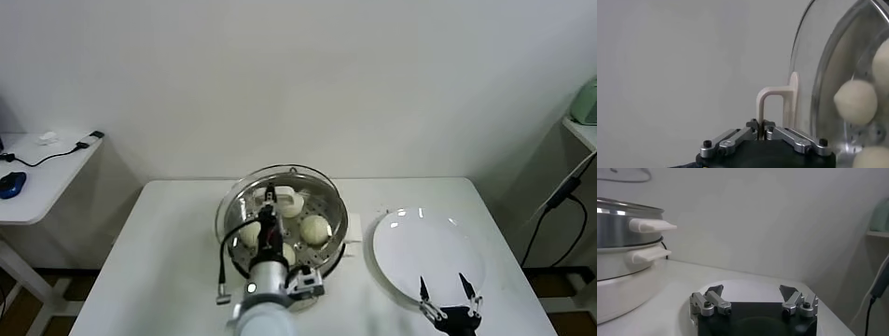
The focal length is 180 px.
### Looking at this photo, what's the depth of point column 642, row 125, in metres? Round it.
0.60

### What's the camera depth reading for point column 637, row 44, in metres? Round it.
0.56

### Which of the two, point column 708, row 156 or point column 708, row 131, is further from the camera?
point column 708, row 131

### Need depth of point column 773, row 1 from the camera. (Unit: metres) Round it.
0.52

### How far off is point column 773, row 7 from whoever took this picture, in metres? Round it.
0.52

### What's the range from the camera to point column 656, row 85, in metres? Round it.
0.57

